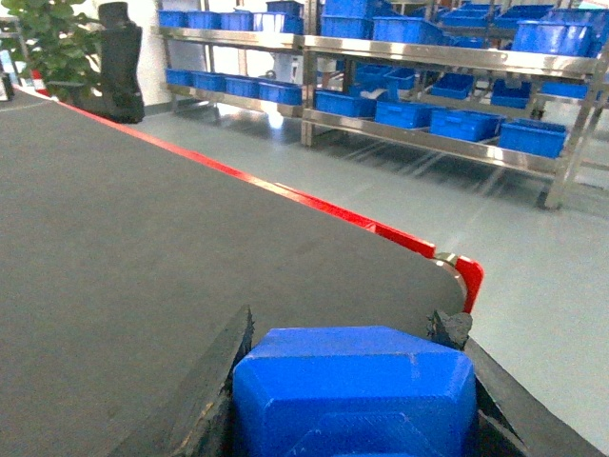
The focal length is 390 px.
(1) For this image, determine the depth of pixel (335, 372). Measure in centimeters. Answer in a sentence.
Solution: The distance between the lens and pixel (335, 372) is 6.6 cm.
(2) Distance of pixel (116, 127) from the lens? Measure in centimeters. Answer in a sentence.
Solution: In this image, the depth of pixel (116, 127) is roughly 103.9 cm.
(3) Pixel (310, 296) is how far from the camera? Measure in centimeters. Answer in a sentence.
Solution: Relative to the camera, pixel (310, 296) sits at a depth of 45.3 cm.
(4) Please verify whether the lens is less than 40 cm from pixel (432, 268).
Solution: no
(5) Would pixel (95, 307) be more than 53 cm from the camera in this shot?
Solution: no
